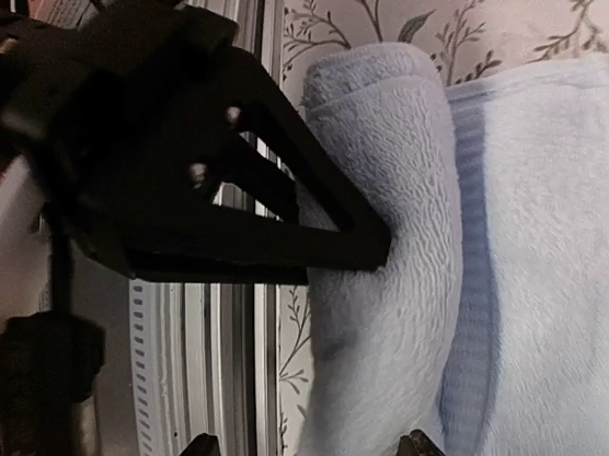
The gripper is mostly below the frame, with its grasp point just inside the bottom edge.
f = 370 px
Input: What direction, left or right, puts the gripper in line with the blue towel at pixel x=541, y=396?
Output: right
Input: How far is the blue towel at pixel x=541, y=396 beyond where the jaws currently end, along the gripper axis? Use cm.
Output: 1.9 cm
